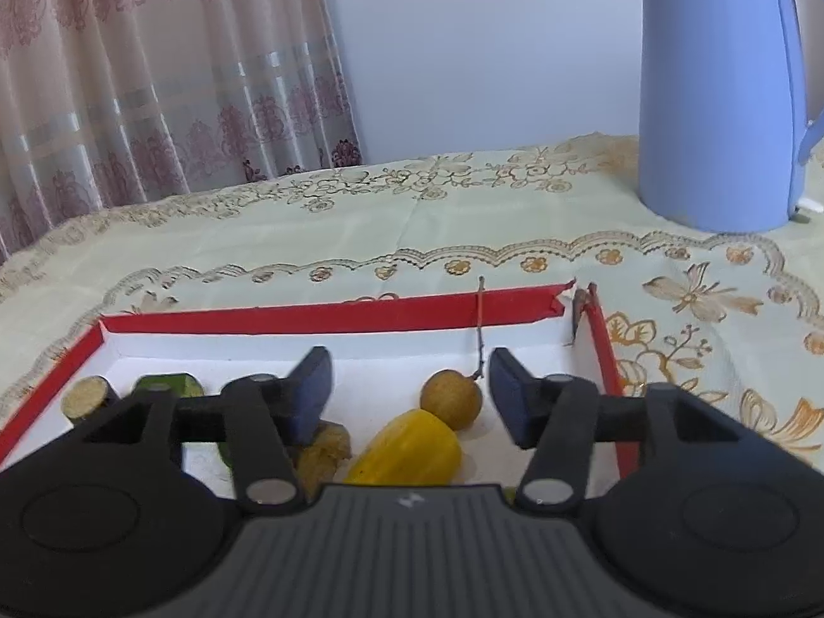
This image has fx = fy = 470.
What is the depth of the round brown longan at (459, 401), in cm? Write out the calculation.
Real size ≈ 2.7 cm
Edge pixels: (427, 379), (478, 415)
Apparent size = √((478 - 427)² + (415 - 379)²) = 62 px
Depth = focal length · real size / apparent size = 470 · 2.7 / 62 = 20.5 cm
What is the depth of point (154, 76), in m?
0.885
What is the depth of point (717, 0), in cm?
24.6
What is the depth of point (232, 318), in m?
0.266
